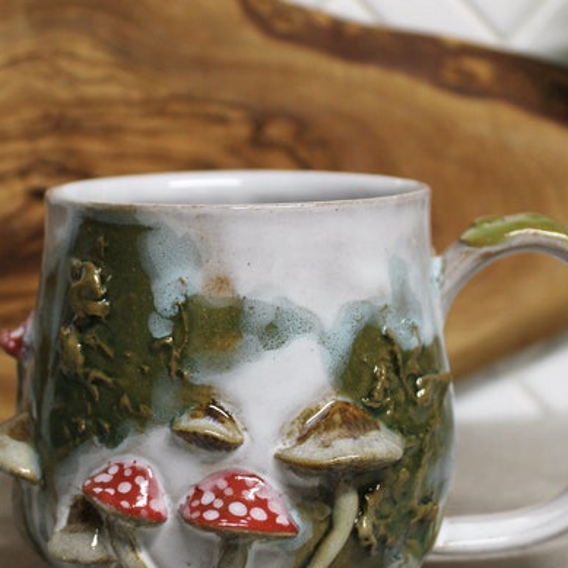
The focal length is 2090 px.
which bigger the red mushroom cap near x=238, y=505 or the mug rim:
mug rim
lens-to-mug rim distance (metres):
0.49
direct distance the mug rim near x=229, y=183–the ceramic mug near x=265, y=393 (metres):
0.08
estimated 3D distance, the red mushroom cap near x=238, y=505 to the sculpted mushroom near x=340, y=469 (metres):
0.02
